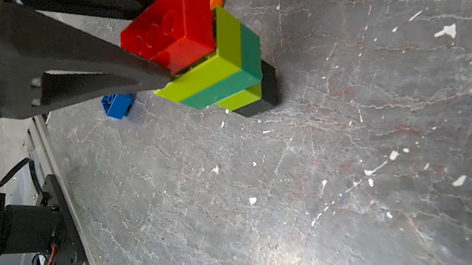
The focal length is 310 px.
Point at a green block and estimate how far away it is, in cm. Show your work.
Pixel: (221, 62)
Edge pixels: (182, 101), (239, 22)
Span in pixels = √((239 − 182)² + (101 − 22)²) = 97 px
True span ≈ 6.2 cm
Depth = focal length × true span / span in pixels = 310 × 6.2 / 97 = 19.8 cm
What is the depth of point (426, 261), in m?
0.17
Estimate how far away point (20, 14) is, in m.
0.13
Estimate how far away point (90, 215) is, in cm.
41.8
